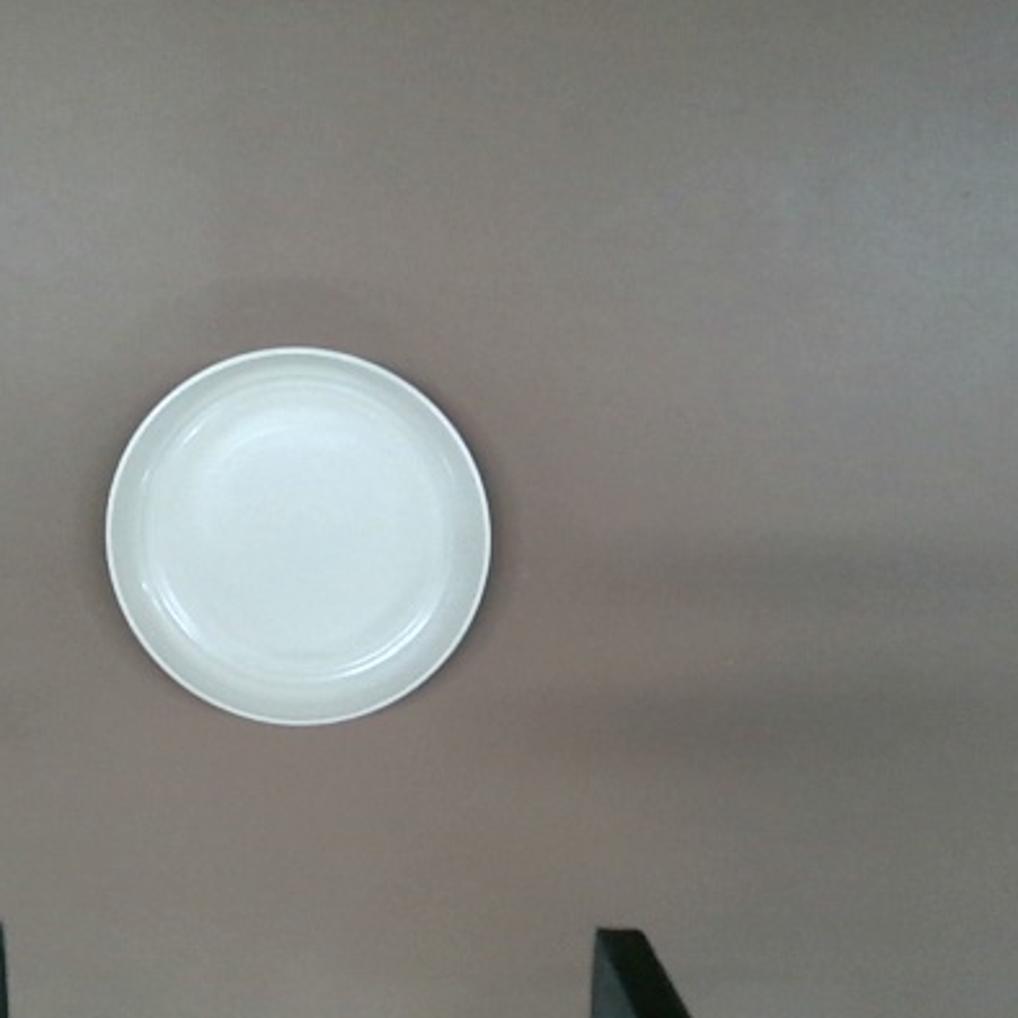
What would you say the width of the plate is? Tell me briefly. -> It's about 199 mm across.
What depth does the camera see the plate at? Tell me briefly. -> Its depth is about 540 mm.
